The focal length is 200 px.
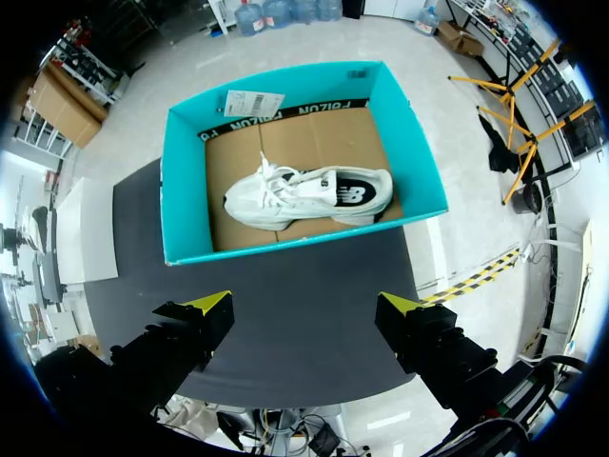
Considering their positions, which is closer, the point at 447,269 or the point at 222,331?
the point at 222,331

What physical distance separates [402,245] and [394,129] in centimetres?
22.3

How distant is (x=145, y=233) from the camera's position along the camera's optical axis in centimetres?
41.3

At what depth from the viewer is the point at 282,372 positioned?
0.355 meters

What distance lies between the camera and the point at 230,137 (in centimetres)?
40.9

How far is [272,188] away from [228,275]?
0.208m

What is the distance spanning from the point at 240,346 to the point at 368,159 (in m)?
0.483

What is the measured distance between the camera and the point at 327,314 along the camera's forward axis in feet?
1.197

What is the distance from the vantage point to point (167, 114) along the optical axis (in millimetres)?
264

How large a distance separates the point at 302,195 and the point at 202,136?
297mm

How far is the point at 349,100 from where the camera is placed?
0.368 m

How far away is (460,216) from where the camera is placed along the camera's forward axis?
369 millimetres

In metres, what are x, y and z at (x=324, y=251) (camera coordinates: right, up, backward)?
(0.038, -0.053, -0.379)

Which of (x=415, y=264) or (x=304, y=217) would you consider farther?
(x=415, y=264)

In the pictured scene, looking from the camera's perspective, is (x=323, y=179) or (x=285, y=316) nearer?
(x=323, y=179)

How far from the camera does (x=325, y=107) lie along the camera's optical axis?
1.269 ft

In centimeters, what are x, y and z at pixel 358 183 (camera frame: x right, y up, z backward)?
(9.2, 7.0, -33.6)

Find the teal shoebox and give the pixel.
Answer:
(185, 191)
